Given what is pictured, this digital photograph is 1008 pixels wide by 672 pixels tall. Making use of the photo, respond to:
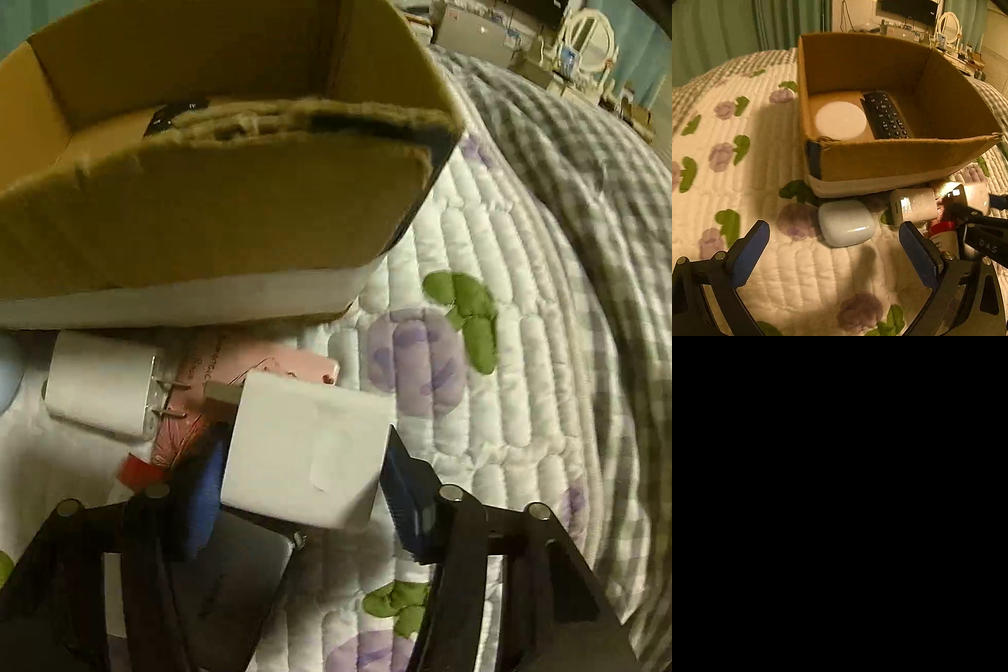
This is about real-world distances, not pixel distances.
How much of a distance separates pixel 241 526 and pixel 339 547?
4.2 centimetres

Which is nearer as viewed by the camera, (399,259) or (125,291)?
(125,291)

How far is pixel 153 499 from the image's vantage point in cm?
6.4

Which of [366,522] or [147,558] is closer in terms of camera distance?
[147,558]

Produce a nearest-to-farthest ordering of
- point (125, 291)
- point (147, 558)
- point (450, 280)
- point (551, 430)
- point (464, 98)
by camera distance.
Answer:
point (147, 558)
point (125, 291)
point (551, 430)
point (450, 280)
point (464, 98)

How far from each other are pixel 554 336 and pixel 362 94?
13.0 cm

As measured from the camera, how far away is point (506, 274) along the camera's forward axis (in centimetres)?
13.7

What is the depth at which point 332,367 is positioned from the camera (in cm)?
13.0

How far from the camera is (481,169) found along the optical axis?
0.166m

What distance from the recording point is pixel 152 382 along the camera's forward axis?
109 mm

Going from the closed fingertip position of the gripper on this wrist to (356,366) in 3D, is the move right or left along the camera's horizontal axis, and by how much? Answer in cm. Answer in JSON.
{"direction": "right", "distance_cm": 2.0}

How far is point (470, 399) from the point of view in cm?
11.9

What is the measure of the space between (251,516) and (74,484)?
0.285 ft

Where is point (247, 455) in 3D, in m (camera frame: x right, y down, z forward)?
(-0.026, 0.036, 0.089)

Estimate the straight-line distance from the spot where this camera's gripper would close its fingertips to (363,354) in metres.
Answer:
0.041

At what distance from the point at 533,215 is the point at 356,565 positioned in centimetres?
19.7

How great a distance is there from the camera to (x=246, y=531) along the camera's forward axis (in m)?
0.085

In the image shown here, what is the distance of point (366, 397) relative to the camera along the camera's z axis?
0.099m

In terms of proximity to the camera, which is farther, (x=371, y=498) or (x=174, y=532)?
(x=371, y=498)

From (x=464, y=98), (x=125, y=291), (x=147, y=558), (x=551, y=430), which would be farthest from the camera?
(x=464, y=98)

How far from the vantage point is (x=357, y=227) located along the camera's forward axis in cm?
6.6

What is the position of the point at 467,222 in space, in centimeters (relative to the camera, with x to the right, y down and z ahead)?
(6.9, -5.9, 14.9)

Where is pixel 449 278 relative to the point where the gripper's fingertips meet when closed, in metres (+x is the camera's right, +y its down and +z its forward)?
(0.064, -0.068, 0.012)

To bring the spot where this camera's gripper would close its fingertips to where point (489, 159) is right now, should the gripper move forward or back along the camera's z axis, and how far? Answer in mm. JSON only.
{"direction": "forward", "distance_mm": 45}

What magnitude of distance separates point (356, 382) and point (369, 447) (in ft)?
0.127

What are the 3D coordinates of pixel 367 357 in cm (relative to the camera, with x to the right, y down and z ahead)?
(1.3, 0.9, 13.3)

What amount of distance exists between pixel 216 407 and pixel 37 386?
0.100 metres
